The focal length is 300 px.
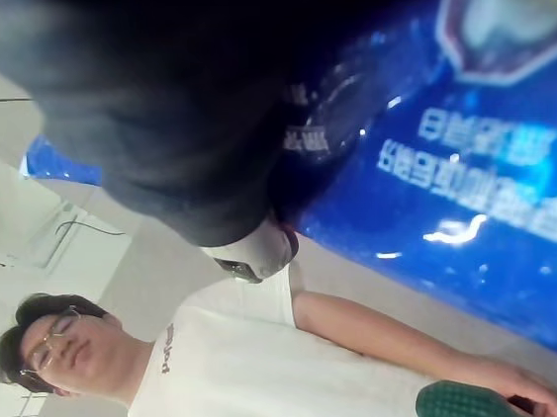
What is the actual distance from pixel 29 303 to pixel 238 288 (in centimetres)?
40.0

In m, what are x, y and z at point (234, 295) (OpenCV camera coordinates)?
(-0.087, 0.175, 0.589)

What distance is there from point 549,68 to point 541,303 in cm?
5.2

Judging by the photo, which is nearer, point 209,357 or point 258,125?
point 258,125

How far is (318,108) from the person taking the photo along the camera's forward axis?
9.2 cm

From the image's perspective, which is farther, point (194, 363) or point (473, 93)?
point (194, 363)

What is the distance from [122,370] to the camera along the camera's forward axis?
549 mm

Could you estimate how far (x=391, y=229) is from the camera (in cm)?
8.4

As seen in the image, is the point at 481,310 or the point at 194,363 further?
the point at 194,363

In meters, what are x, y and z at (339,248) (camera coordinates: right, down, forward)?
(0.020, 0.013, 0.096)

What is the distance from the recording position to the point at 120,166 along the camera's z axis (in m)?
0.066

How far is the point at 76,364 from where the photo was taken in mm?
518

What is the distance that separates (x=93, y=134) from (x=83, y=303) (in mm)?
657

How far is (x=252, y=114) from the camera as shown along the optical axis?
0.219ft

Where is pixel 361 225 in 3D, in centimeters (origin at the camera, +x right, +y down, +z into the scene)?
(2.5, 0.5, 8.9)

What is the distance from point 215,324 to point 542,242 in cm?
58.2

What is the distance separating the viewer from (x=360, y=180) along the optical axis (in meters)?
0.091

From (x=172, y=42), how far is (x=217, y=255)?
0.059m

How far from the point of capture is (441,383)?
0.072m

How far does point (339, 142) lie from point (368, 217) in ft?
0.084

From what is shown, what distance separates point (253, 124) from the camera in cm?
6.9
